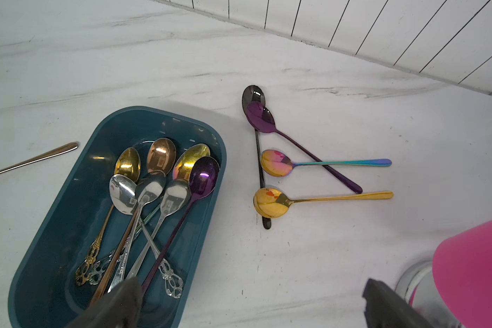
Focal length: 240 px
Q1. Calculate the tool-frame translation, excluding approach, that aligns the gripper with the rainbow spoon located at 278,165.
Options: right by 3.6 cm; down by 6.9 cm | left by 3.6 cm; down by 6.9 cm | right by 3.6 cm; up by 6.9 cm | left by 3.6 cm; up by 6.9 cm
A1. right by 3.6 cm; down by 6.9 cm

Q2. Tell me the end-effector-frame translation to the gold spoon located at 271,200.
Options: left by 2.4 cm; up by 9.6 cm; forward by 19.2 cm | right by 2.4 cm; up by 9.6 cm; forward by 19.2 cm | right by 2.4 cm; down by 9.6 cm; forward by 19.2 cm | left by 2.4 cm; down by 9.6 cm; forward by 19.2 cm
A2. right by 2.4 cm; down by 9.6 cm; forward by 19.2 cm

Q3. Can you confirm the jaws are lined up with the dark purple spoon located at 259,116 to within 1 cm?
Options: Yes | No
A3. No

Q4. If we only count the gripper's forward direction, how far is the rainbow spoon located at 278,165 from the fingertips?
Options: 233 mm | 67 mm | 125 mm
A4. 233 mm

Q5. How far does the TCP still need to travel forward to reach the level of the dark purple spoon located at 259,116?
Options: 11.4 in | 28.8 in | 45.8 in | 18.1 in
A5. 11.4 in

